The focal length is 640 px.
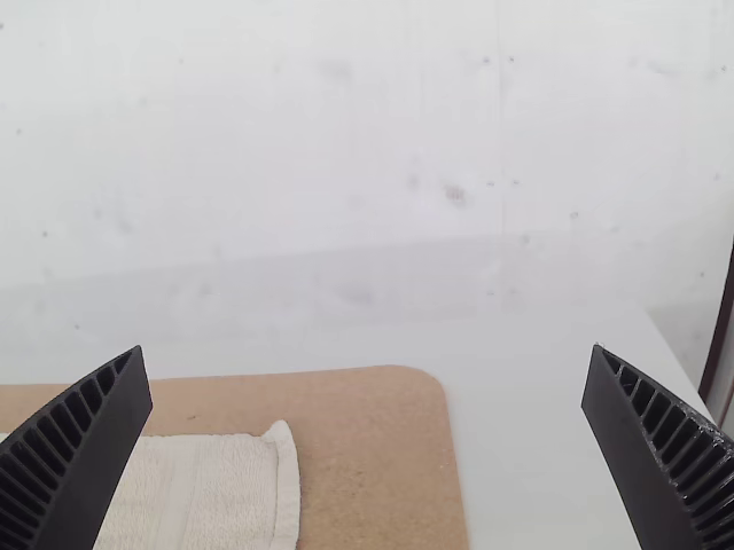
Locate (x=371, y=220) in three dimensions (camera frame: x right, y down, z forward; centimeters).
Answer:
(-0.5, -8.2, 76.3)

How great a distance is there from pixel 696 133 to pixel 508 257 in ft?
1.010

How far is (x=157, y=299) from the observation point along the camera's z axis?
32.32 inches

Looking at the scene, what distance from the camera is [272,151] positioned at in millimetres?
719

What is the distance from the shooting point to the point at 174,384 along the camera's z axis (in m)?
0.443

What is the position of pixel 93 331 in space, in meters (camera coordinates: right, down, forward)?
(-0.416, 0.063, 0.847)

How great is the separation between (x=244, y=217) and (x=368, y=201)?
15.3cm

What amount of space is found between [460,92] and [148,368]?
1.468 ft

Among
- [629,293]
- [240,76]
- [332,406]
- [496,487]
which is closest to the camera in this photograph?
[496,487]

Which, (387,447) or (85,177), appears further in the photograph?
(85,177)

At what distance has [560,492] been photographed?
13.12 inches

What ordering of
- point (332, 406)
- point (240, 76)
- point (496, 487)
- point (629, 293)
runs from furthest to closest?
1. point (629, 293)
2. point (240, 76)
3. point (332, 406)
4. point (496, 487)

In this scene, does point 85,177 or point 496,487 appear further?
point 85,177

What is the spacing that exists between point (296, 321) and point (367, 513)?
0.523 metres

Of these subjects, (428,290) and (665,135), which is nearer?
(665,135)

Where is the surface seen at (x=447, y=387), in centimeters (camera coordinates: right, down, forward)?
(4.9, 6.8, 42.8)

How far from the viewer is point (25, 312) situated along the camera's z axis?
0.830 m

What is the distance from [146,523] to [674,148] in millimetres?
712

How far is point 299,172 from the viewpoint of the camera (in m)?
0.732

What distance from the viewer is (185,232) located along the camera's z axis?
771 millimetres

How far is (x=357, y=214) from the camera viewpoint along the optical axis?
2.495ft

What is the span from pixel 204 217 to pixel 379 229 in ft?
0.713

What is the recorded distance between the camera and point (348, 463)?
0.364m
